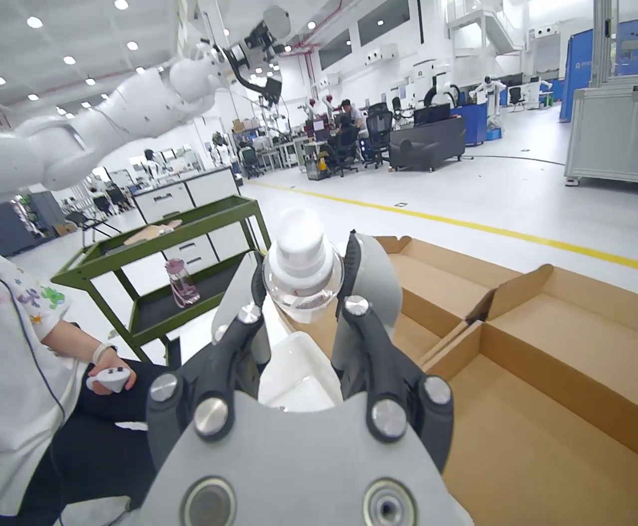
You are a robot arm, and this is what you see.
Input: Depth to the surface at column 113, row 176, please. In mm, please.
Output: About 4883 mm.
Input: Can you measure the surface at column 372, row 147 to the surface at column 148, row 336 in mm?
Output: About 4441 mm.
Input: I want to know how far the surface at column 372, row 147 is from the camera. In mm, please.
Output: About 4312 mm.
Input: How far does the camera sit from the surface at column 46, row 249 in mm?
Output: About 3754 mm.
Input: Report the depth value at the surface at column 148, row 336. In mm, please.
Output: About 891 mm.
